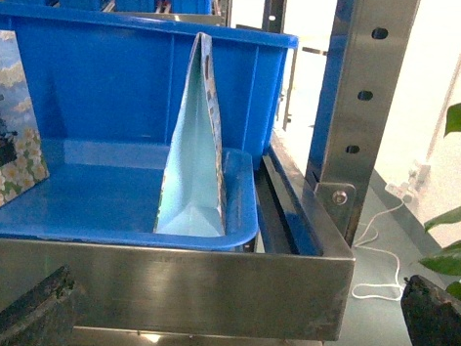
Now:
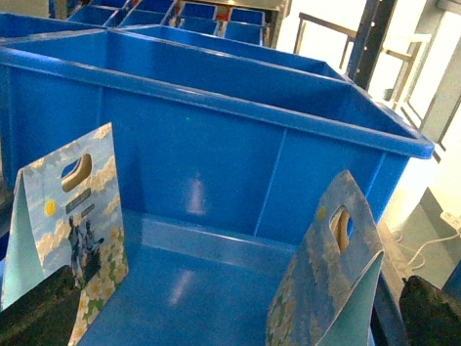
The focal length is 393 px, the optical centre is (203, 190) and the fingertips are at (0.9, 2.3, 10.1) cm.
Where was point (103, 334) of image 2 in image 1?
[20, 207]
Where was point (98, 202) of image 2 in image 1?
[7, 96]
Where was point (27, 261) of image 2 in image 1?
out of view
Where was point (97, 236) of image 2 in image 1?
[9, 126]
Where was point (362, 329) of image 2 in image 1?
[206, 112]
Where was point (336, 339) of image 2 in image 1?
[193, 133]
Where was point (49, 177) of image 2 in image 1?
out of view
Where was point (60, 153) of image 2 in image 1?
out of view
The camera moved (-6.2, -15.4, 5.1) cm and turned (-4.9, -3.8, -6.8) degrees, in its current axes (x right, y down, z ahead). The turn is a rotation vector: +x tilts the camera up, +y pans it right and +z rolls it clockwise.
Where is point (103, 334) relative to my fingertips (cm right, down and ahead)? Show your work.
Match in image 1: (20, 207)
Lens distortion: small
Corrected for the turn = (20, 207) rotated by (4.9, 3.8, 6.8) degrees = (52, 154)
Shift in y = 154 - 334 = -180 px
Pixels from centre = 154 - 190 = -36 px
Depth = (focal length · move down - pixels from centre · move ahead) / shift = (393 · (-15.4) - (-36) · 5.1) / (-180) = (-6052.2 - (-183.6)) / (-180) = -5868.6 / (-180) = 32.6 cm
Right of the camera ≈ -8.4 cm
Down from the camera ≈ 12.1 cm
From the fingertips = (right, down, depth) - fingertips = (-8.4, 12.1, 32.6) - (0.9, 2.3, 10.1) = (-9.3, 9.8, 22.5) cm
Between the fingers? no
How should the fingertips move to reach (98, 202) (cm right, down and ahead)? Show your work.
Match in image 1: (7, 96)
Lens distortion: small
Corrected for the turn = (7, 96) rotated by (4.9, 3.8, 6.8) degrees = (48, 42)
Shift in y = 42 - 202 = -160 px
Pixels from centre = 42 - 190 = -148 px
Depth = (focal length · move down - pixels from centre · move ahead) / shift = (393 · (-15.4) - (-148) · 5.1) / (-160) = (-6052.2 - (-754.8)) / (-160) = -5297.4 / (-160) = 33.1 cm
Right of the camera = (x - centre x) · depth / focal length = (98 - 203) · 33.1 / 393 = -8.8 cm
Down from the camera = (y - centre y) · depth / focal length = (202 - 190) · 33.1 / 393 = 1.0 cm
From the fingertips = (right, down, depth) - fingertips = (-8.8, 1.0, 33.1) - (0.9, 2.3, 10.1) = (-9.7, -1.3, 23.0) cm
Between the fingers? no
